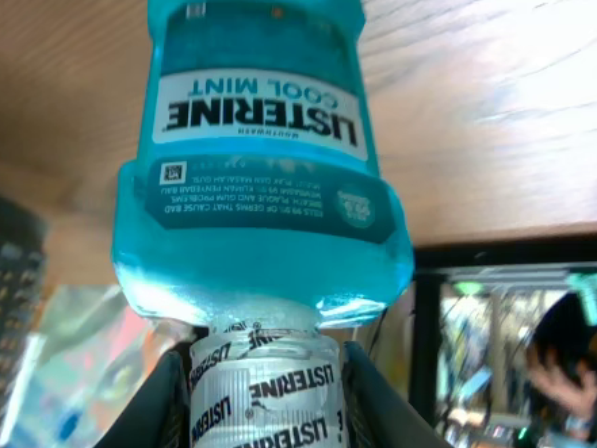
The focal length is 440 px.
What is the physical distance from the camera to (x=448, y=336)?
0.397m

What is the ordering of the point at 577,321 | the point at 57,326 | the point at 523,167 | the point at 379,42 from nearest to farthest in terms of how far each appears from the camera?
the point at 379,42
the point at 523,167
the point at 57,326
the point at 577,321

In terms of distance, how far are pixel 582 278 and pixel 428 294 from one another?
0.113 metres

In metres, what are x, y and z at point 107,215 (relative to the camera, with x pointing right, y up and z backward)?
(-0.201, 0.009, -0.443)

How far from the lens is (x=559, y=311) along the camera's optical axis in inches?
43.93

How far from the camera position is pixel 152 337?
3.492 feet

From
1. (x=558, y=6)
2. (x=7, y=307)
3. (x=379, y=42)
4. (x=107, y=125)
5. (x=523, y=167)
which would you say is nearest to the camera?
(x=558, y=6)

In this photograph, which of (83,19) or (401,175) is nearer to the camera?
(83,19)

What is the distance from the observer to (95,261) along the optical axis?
2.020 feet

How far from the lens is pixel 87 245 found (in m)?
0.552

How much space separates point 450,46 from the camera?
7.75 inches

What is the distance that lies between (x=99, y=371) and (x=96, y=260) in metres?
0.459

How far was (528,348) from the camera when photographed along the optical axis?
3.582ft

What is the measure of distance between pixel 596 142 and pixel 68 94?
11.85 inches

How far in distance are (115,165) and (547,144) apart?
0.965 feet

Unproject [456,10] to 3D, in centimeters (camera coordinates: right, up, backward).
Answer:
(6.2, 8.5, -18.0)

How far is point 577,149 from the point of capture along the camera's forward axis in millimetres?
246

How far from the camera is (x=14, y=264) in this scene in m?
0.446

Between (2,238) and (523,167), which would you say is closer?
(523,167)

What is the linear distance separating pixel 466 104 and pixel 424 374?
0.237 meters

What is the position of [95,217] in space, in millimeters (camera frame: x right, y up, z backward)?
(-219, 7, -453)

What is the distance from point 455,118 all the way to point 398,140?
0.034 m

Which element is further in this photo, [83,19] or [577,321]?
[577,321]
